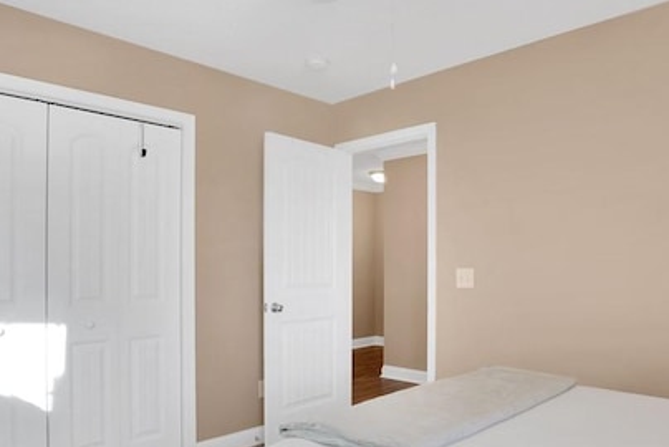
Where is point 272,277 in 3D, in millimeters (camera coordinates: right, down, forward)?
(-423, 375, 3426)

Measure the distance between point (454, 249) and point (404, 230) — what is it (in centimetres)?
226

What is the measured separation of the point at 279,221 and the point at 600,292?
2.02m

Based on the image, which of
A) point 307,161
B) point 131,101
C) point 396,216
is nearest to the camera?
point 131,101

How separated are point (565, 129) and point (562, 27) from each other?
543mm

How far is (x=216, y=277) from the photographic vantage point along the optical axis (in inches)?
130

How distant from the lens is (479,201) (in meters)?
3.20

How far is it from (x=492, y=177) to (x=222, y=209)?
174 cm

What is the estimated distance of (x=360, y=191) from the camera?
7380 mm

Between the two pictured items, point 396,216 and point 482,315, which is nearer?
point 482,315

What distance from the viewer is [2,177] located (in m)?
2.53

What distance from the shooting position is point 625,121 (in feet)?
8.77

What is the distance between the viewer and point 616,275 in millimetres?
2626

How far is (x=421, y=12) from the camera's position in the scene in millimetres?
2675

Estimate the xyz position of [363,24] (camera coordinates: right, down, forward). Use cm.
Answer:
(15, -105, 280)

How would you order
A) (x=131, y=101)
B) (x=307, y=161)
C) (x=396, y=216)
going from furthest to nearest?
1. (x=396, y=216)
2. (x=307, y=161)
3. (x=131, y=101)

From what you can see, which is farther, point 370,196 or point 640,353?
point 370,196

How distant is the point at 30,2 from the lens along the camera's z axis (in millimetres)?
2576

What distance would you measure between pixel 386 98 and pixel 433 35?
0.88 metres

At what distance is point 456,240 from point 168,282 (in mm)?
1844

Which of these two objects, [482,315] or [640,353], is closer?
[640,353]

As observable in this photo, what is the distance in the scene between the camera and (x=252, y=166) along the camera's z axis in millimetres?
3552

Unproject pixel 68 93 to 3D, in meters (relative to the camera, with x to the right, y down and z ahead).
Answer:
(-1.41, -0.68, 2.76)
